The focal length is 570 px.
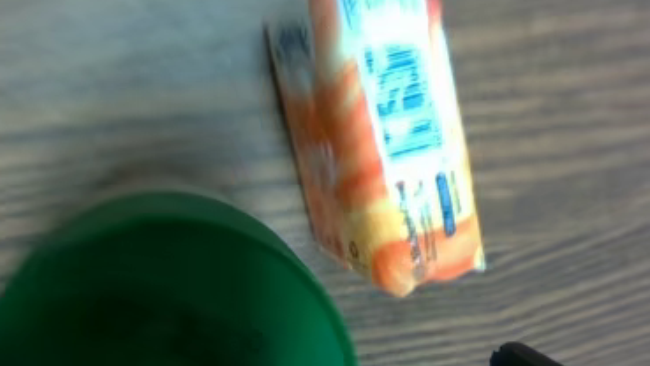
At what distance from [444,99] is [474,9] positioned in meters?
0.071

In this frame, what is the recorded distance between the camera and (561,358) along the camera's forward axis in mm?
211

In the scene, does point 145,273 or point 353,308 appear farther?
point 353,308

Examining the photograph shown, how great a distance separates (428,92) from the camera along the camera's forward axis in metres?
0.132

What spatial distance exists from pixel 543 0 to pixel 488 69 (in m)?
0.029

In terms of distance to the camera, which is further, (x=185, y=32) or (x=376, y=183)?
(x=185, y=32)

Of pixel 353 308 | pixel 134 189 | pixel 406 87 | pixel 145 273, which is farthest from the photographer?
pixel 353 308

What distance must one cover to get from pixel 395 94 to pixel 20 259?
115 mm

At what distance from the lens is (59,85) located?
15.5 centimetres

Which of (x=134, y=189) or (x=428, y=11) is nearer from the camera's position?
(x=428, y=11)

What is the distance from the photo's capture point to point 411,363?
19.5 cm

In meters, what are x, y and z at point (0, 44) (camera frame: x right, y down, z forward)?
(-0.093, -0.040, 0.149)

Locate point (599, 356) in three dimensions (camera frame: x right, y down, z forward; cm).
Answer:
(9.2, 5.9, 21.5)

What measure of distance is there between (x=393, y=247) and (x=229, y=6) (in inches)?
3.43

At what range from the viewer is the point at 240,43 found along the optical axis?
170 millimetres

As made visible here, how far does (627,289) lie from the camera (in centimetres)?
21.6

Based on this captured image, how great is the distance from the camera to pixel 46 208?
0.515 feet

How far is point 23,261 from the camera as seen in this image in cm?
15.6

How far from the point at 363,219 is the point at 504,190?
0.261 feet

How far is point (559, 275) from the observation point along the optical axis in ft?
0.683

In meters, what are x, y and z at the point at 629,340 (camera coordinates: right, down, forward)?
(0.103, 0.054, 0.218)

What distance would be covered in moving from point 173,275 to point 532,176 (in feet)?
0.489

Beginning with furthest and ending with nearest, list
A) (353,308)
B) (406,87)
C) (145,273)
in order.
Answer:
(353,308) → (406,87) → (145,273)
